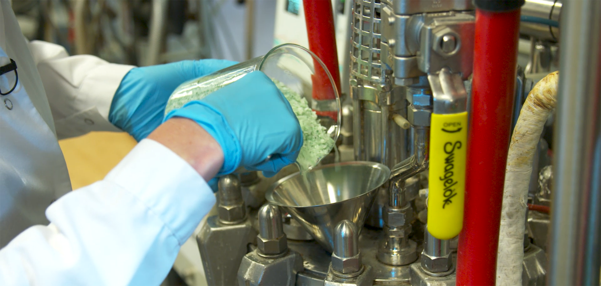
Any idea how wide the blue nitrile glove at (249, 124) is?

9.6cm

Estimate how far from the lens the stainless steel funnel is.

67.3cm

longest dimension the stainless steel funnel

11.3cm

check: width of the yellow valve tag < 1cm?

No

